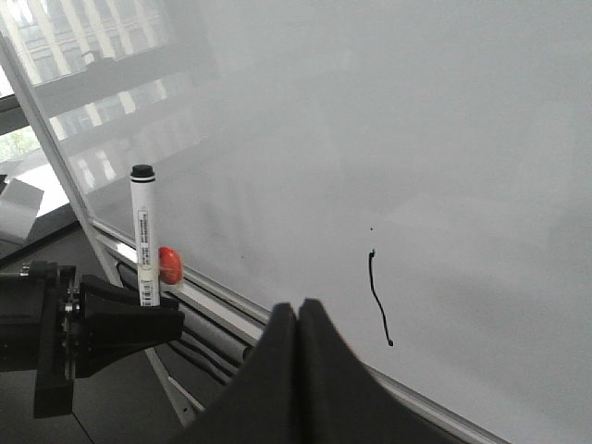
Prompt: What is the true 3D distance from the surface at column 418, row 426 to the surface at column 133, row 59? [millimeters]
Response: I get 417 millimetres.

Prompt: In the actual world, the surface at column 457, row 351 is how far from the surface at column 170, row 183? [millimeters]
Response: 327 millimetres

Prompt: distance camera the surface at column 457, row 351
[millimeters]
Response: 284 millimetres or so.

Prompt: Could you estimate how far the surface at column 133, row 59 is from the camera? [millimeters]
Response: Roughly 408 millimetres.

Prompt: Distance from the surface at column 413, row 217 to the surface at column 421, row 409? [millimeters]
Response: 163 millimetres

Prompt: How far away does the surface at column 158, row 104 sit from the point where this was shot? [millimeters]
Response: About 415 millimetres from the camera.

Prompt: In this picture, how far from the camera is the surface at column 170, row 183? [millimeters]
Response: The depth is 479 millimetres.

